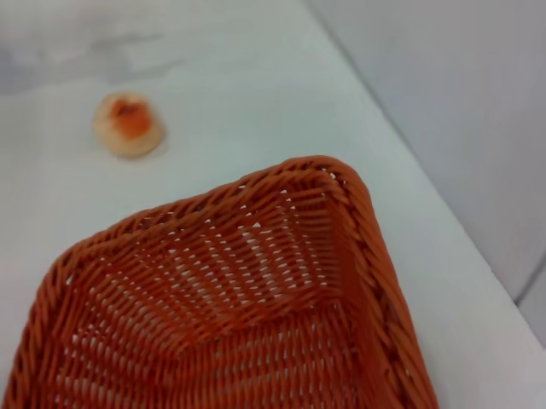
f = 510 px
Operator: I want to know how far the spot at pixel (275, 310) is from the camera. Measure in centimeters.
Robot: Approximately 38.3 cm.
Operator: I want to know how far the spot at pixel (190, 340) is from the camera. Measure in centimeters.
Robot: Approximately 37.8 cm.
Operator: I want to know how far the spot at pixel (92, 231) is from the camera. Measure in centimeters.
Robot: Approximately 43.9 cm.
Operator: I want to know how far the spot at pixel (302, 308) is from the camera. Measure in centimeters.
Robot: Approximately 38.3 cm.
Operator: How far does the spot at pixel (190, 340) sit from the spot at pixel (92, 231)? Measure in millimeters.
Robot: Approximately 135 mm.
